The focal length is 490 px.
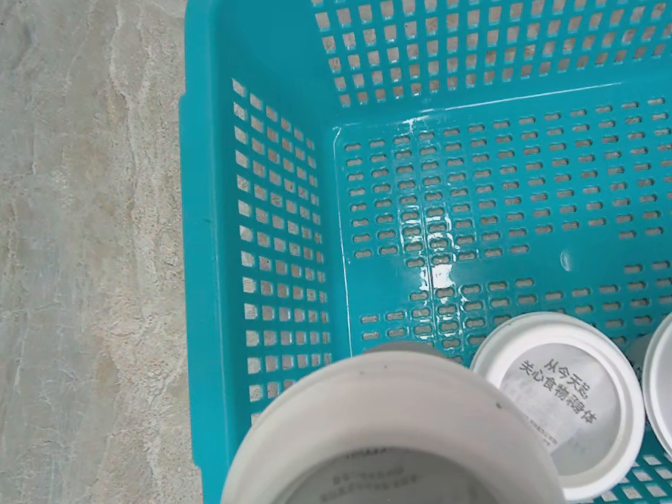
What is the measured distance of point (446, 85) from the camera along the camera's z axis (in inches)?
10.78

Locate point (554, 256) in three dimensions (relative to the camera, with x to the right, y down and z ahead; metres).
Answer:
(0.123, 0.003, 0.262)

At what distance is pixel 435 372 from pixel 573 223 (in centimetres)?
21.7

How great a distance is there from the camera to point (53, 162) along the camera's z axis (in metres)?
0.34

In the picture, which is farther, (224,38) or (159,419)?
(159,419)

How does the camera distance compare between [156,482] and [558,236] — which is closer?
[558,236]

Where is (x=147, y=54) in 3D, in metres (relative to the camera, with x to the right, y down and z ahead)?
(-0.119, -0.121, 0.342)

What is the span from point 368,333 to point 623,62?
0.662ft

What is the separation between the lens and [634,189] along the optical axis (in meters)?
0.26

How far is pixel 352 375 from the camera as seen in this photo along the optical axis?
0.287 feet

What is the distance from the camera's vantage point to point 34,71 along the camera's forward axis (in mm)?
358

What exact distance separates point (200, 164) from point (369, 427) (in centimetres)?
14.9

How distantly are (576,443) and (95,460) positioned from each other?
264mm

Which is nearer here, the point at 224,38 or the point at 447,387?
the point at 447,387

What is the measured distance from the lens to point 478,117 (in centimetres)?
28.4

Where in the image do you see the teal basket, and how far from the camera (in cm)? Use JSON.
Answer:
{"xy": [202, 25], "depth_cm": 21.4}

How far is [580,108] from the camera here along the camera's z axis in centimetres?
27.2

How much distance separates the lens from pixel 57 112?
0.35m
